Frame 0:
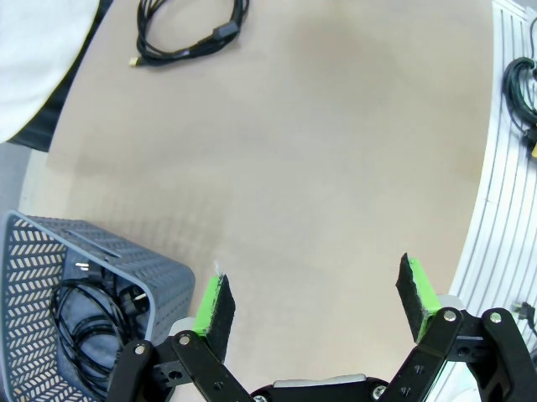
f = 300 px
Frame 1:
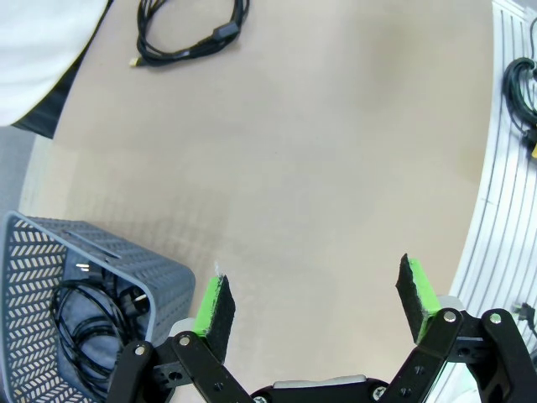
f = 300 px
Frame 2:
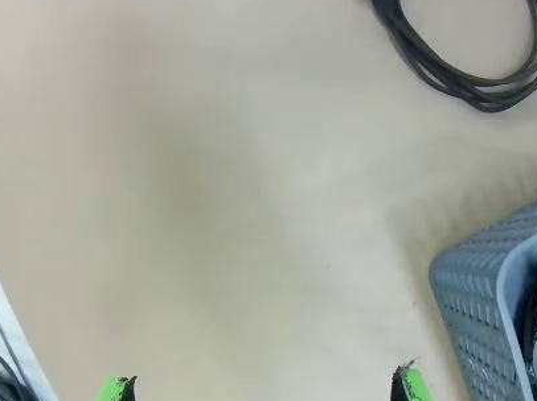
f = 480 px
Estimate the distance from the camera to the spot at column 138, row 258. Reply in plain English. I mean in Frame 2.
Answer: I'd estimate 13.0 inches.
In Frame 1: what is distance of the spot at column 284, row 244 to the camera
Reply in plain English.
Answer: Depth: 13.4 inches.
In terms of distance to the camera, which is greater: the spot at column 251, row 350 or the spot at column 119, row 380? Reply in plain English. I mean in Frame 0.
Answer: The spot at column 251, row 350, it's more distant.
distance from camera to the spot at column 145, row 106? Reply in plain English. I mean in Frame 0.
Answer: The camera is 14.3 inches from the spot at column 145, row 106.
